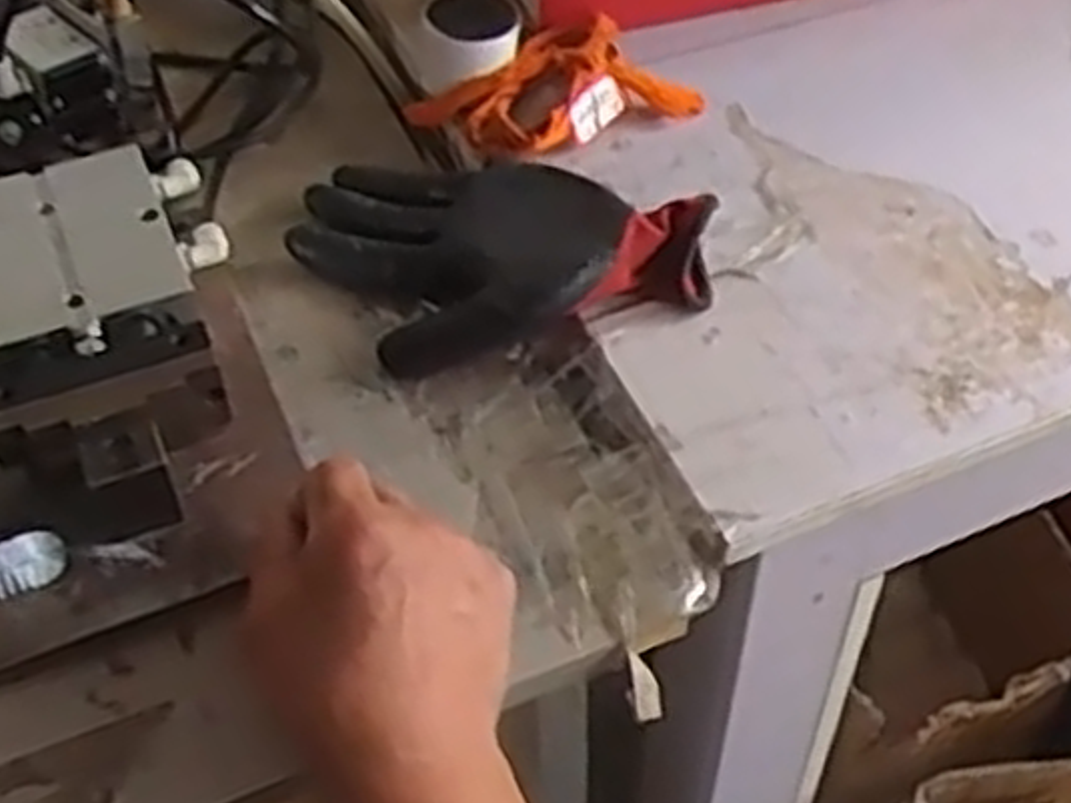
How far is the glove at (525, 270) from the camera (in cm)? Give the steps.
Opposite edges: (283, 240), (705, 232)
True size ≈ 19.8 cm
Apparent size = √((705 − 283)² + (240 − 232)²) = 422 px
Focal length ≈ 1400 px
Depth = focal length × true size ÷ apparent size = 1400 × 19.8 ÷ 422 = 65.7 cm
